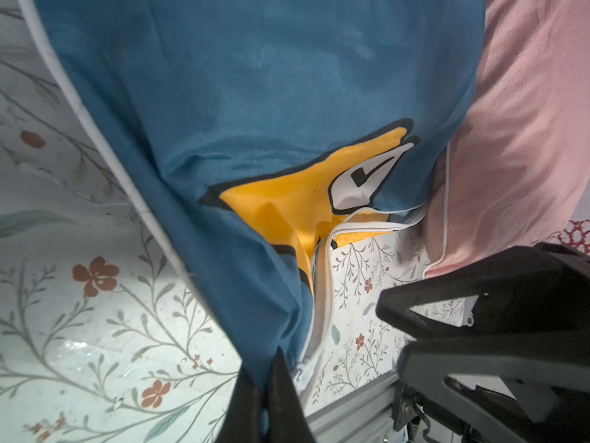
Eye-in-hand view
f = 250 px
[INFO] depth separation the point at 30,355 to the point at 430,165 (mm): 203
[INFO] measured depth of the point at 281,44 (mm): 97
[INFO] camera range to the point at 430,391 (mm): 125
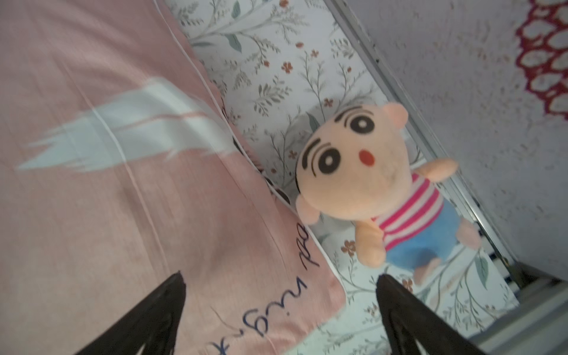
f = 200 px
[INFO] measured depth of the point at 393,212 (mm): 189
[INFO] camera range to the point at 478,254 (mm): 244
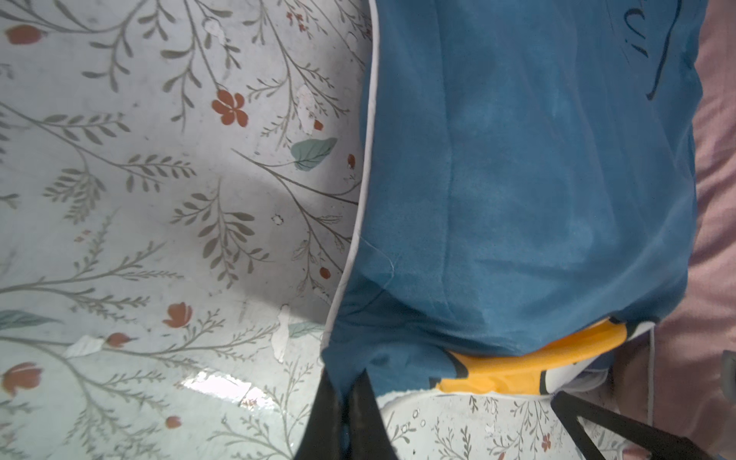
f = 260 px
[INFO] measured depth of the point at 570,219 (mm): 125
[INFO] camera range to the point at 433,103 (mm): 124
